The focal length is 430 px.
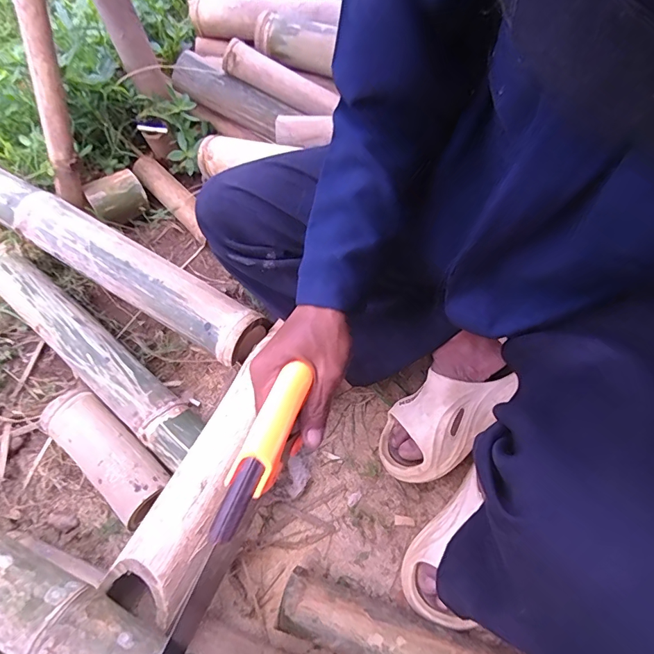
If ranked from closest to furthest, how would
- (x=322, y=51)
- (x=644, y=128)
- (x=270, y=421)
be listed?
(x=644, y=128) < (x=270, y=421) < (x=322, y=51)

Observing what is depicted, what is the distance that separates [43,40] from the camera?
1.932ft

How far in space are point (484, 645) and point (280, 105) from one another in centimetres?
85.1

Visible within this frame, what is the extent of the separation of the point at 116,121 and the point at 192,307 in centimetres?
46.9

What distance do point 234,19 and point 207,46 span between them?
8.3cm

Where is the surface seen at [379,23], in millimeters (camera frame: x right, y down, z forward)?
(35, -204, 292)

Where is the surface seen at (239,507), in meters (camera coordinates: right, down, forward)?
(-0.067, 0.136, 0.328)

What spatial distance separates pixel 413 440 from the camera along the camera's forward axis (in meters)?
0.56

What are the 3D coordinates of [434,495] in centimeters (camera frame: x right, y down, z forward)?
(14.6, 22.8, 58.8)

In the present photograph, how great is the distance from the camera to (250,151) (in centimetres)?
74.4

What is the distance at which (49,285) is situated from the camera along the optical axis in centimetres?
67.9

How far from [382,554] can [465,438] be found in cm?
18.2

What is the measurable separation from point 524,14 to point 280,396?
279mm

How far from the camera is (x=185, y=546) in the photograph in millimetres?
438

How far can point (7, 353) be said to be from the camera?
2.285 ft

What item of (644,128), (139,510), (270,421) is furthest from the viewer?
(139,510)

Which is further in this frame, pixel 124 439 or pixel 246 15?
pixel 246 15

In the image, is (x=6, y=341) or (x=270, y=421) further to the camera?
(x=6, y=341)

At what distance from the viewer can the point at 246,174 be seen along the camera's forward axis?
50.7 cm

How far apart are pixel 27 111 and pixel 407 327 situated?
0.74 metres

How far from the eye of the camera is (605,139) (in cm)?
21.6

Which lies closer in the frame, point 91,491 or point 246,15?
point 91,491

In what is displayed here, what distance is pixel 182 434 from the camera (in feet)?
1.92
